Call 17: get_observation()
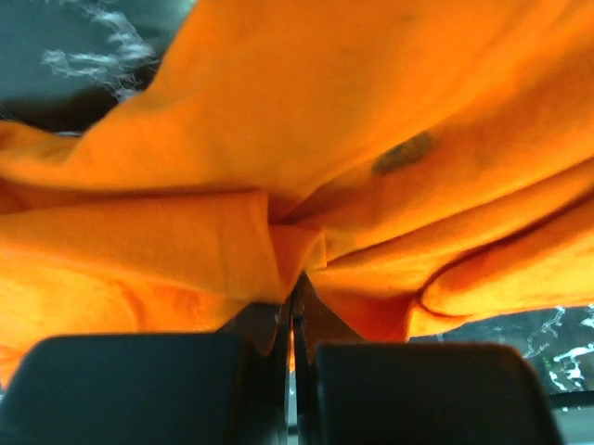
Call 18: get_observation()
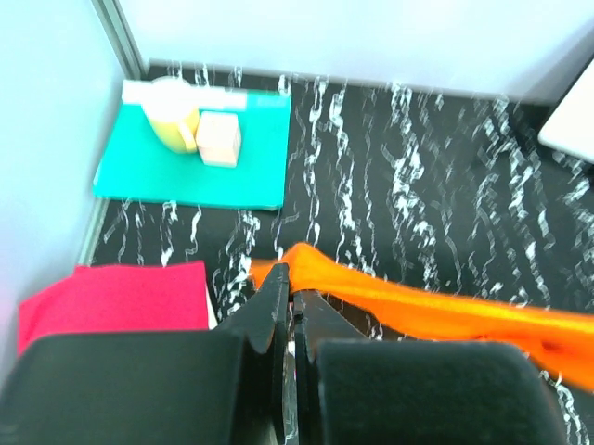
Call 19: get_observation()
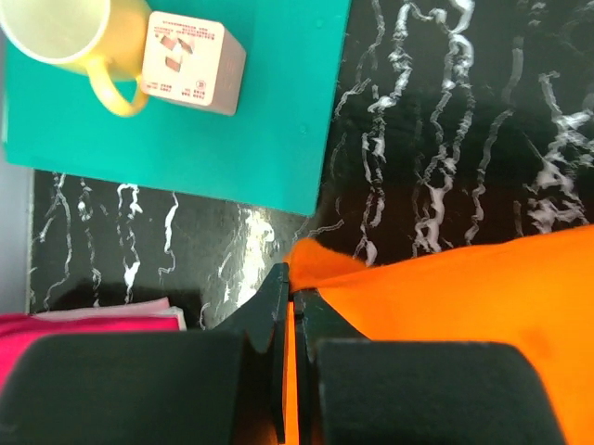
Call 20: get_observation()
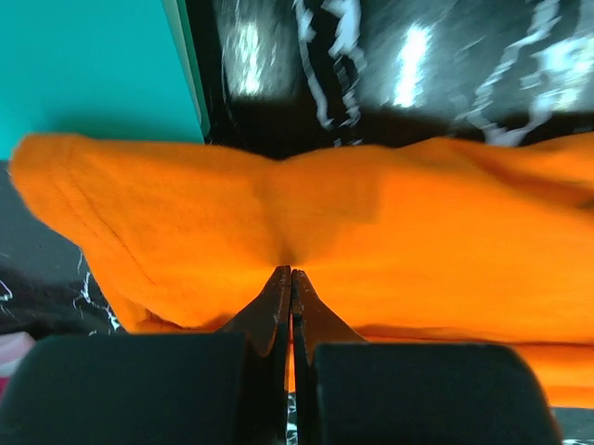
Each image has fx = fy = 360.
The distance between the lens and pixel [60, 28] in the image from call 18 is 49 cm.
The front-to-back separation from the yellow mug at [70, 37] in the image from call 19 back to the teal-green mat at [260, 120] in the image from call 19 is 8 cm.
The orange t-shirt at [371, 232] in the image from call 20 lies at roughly 13 cm from the camera.
